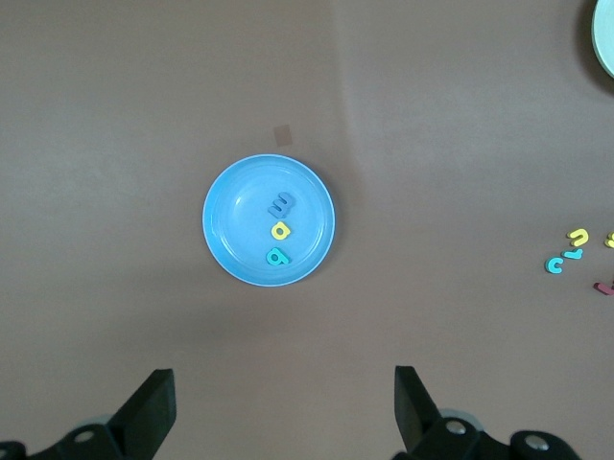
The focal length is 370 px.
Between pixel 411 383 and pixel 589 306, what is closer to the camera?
pixel 411 383

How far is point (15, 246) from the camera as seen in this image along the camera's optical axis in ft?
1.97

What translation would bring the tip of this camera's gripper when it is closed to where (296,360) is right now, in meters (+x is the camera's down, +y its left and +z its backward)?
(0.144, 0.011, -0.440)

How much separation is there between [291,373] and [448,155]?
424 mm

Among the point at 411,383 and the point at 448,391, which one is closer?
the point at 411,383

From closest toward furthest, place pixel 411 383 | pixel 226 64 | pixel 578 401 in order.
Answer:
pixel 411 383
pixel 226 64
pixel 578 401

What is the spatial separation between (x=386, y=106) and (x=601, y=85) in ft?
1.03

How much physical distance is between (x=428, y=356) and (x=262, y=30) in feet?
1.85

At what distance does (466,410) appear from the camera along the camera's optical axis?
60.3 cm

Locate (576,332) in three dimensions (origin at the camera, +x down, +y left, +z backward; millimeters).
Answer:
(155, -420, -581)

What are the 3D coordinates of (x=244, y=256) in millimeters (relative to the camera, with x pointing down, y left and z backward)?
(35, 103, -583)

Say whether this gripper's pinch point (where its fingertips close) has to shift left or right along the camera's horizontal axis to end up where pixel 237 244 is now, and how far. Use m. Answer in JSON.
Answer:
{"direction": "left", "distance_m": 0.103}

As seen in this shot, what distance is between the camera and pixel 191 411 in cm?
62.2

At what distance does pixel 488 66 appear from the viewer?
541 mm

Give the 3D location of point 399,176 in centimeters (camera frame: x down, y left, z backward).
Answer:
(-8.7, -13.6, -56.4)

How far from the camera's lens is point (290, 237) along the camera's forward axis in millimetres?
576

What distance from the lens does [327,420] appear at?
61.4 centimetres

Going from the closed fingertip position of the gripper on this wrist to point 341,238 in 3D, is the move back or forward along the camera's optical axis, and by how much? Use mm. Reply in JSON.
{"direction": "forward", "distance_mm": 414}

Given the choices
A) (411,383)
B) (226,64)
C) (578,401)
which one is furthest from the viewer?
(578,401)

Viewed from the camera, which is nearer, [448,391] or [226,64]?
[226,64]

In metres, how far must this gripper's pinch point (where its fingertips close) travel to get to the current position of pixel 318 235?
0.41

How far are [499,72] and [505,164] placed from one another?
0.441 ft

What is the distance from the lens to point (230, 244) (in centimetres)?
57.9

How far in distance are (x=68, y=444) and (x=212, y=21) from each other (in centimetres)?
58.9

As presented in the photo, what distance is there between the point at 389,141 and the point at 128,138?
402 mm

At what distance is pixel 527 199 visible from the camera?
0.56 meters

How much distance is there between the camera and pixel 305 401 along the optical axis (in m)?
0.61
